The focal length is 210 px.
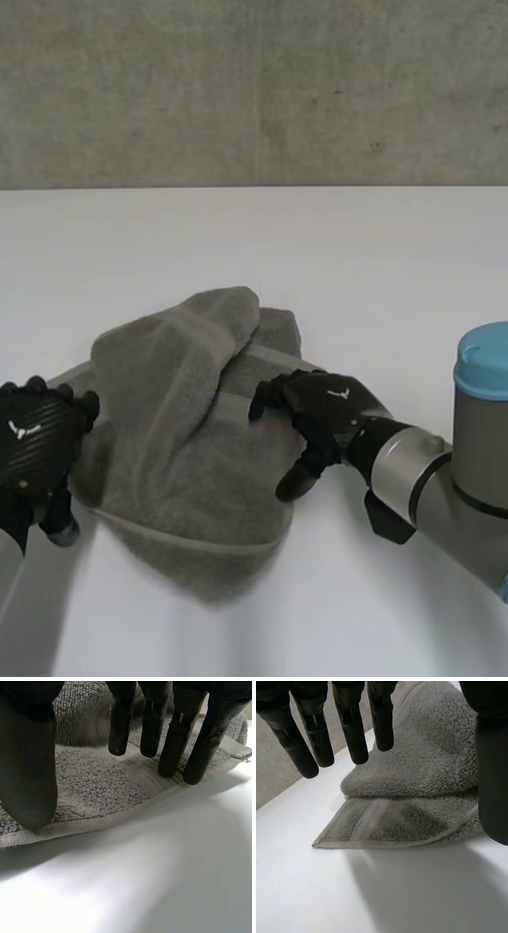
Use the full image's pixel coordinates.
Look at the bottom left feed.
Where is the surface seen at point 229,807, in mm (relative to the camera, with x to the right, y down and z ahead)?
(72, 0, 146)

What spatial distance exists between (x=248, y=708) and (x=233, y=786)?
53.4 centimetres

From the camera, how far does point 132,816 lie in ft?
0.458

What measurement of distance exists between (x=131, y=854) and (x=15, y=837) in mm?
63

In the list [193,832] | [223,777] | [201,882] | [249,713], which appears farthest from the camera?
[249,713]

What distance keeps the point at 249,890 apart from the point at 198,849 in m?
0.030

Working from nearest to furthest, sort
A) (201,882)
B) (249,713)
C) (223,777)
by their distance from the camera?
(201,882) → (223,777) → (249,713)

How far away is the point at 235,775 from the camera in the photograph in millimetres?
182

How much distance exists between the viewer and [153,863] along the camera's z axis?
0.110 metres

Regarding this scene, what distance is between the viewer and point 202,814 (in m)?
0.140

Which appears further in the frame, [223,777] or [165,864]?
[223,777]

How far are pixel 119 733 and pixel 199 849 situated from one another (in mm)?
95

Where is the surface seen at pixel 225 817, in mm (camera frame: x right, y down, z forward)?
(65, 7, 138)

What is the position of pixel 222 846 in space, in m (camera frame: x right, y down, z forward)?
(0.054, 0.022, 0.118)

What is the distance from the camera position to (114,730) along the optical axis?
0.482ft

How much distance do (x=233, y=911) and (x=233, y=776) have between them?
0.124 meters

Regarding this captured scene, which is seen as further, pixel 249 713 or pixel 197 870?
pixel 249 713

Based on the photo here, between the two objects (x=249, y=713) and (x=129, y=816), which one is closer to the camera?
(x=129, y=816)

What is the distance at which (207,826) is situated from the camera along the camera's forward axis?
131 mm

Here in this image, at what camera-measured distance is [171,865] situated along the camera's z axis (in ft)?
0.358

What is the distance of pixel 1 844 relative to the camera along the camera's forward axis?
4.14 inches

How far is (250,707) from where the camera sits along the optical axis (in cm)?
56.4
